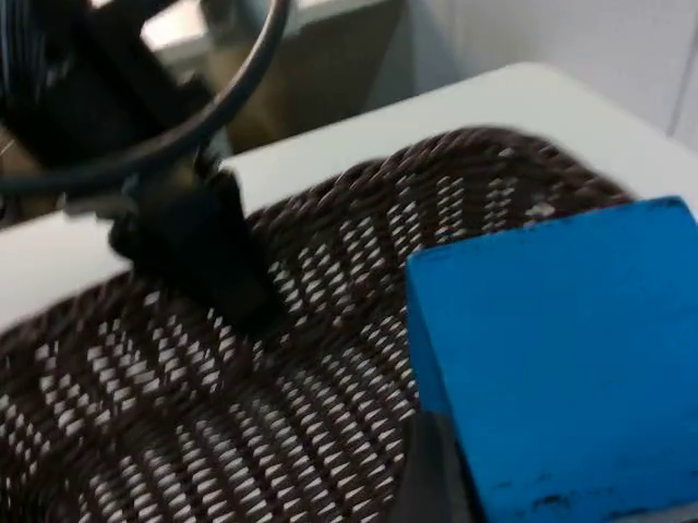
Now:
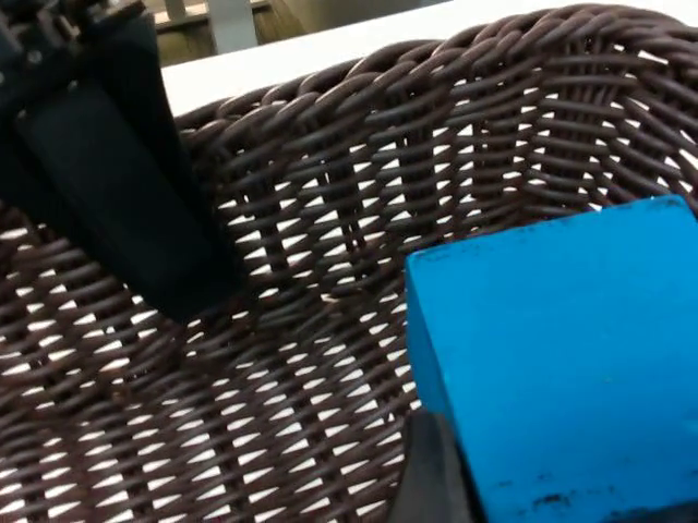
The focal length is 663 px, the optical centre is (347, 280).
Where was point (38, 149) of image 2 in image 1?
[176, 248]
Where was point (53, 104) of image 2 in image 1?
[186, 223]
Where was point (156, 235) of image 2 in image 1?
[233, 293]
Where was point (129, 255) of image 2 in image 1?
[218, 306]
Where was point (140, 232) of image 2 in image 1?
[224, 292]
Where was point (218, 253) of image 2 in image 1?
[268, 301]
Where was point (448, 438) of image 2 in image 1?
on the gripper
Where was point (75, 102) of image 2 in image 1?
[196, 221]
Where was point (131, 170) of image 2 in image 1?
[222, 255]
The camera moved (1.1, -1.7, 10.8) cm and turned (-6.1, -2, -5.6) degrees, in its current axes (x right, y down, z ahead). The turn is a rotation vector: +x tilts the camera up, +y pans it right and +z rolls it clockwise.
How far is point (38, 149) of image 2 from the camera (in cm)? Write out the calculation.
In image 1: (176, 248)
Lens distortion: small
Corrected for the turn = (176, 248) rotated by (6.1, 2, 5.6) degrees = (206, 162)
Parallax in x = 206 - 38 = 168 px
Pixels from centre = 206 - 347 = -141 px
Depth = (focal length * move right - pixels from centre * move ahead) / parallax = (663 * 1.1 - (-141) * 10.8) / 168 = (729.3 - (-1522.8)) / 168 = 2252.1 / 168 = 13.4 cm
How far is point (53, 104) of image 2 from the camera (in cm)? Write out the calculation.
In image 1: (186, 223)
Lens distortion: small
Corrected for the turn = (186, 223) rotated by (6.1, 2, 5.6) degrees = (218, 137)
Parallax in x = 218 - 53 = 165 px
Pixels from centre = 218 - 347 = -129 px
Depth = (focal length * move right - pixels from centre * move ahead) / parallax = (663 * 1.1 - (-129) * 10.8) / 165 = (729.3 - (-1393.2)) / 165 = 2122.5 / 165 = 12.9 cm
